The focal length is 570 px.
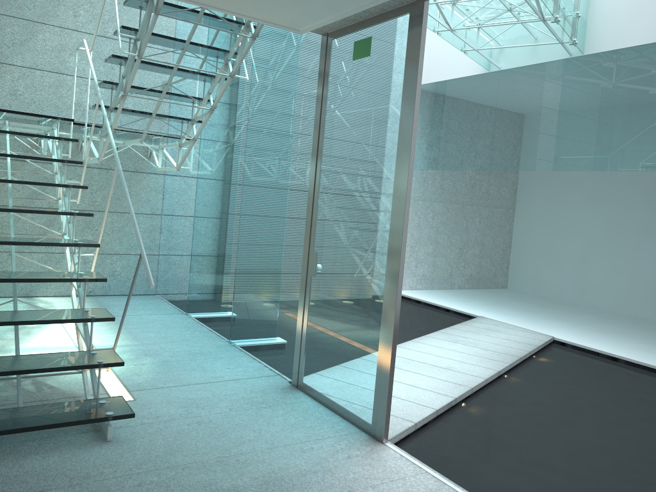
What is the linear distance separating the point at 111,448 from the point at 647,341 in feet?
16.8

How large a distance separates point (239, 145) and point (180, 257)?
57.6 inches

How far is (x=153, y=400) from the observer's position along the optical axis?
2.91 metres

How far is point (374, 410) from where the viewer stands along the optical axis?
2703 mm

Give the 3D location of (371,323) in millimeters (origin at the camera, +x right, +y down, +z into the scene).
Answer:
(210, 474, 2759)

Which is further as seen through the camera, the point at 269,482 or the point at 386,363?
the point at 386,363

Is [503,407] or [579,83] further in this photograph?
[579,83]

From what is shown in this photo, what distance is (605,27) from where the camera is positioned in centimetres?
509

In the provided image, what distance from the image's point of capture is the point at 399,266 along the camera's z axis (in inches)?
102

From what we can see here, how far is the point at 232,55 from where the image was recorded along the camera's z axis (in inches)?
156

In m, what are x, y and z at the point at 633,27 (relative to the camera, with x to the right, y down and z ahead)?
(2.63, -1.70, 4.88)

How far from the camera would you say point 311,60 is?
11.0 feet

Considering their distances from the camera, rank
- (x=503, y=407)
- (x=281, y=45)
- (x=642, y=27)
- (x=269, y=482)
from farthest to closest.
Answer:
(x=642, y=27) > (x=281, y=45) > (x=503, y=407) > (x=269, y=482)

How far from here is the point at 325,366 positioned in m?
3.07

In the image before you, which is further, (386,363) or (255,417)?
(255,417)

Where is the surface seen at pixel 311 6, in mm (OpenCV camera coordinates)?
(-77, -1034, 2666)

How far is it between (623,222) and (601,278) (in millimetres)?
783

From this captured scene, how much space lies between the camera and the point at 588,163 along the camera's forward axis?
204 inches

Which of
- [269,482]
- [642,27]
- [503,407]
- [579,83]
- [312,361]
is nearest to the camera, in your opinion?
[269,482]

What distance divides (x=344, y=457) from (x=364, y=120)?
5.25ft

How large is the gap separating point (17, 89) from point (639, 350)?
235 inches

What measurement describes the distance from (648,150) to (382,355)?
3.41 meters

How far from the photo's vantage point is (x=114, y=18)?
17.3 ft
